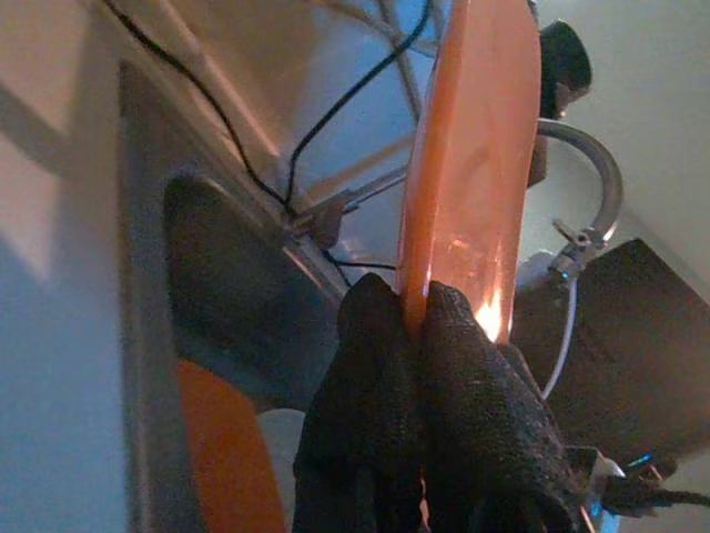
how much behind the spot at (443, 106) is the orange plate at (473, 188)
Use cm. Round it. Taking the spot at (443, 106) as the reference, the orange plate at (473, 188) is farther away by 8 centimetres.
Is the separation between the spot at (411, 510) and the camera under 10 centimetres? Yes or no? yes
What's the camera's distance to the spot at (54, 92) in cm? Round it. The estimated depth of the spot at (54, 92) from the camera is 20 centimetres.
Depth of the spot at (92, 282) from the viewer in cm? Round it. The distance from the camera to the spot at (92, 282) is 18 centimetres.
Distance of the spot at (526, 423) from the lens in cm? Round it. The distance between the lens and the spot at (526, 423) is 6 centimetres.
Does the spot at (476, 253) or the spot at (122, 170) sit farther from the camera? Measured from the camera, the farther of the spot at (476, 253) and the spot at (122, 170) is the spot at (122, 170).
Based on this photo, what's the distance between the spot at (92, 282) and the orange plate at (473, 188) in cm? Round it. The distance separating the spot at (92, 282) and the orange plate at (473, 188) is roughly 15 centimetres.
